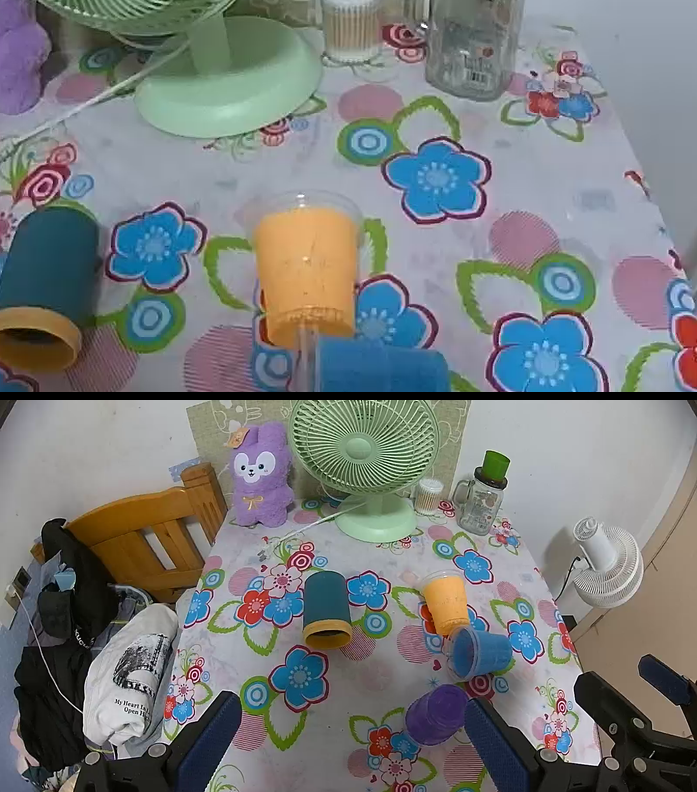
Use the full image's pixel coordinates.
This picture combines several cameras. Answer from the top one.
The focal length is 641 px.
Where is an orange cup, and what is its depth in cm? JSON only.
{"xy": [304, 268], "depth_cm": 37.5}
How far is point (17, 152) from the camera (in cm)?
55.9
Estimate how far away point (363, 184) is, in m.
0.49
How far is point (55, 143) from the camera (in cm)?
56.0
